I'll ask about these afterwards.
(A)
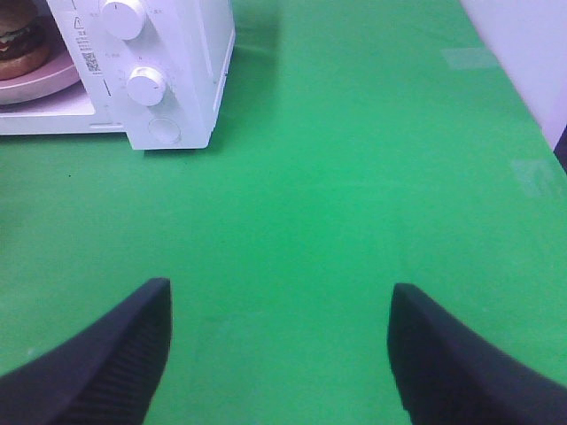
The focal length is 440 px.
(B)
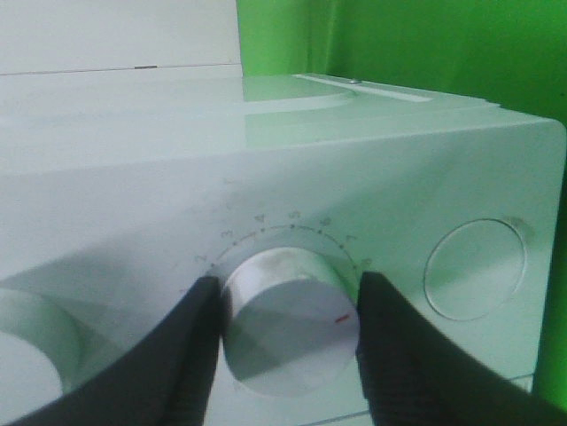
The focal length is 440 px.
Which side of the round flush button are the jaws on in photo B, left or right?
left
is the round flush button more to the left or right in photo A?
left
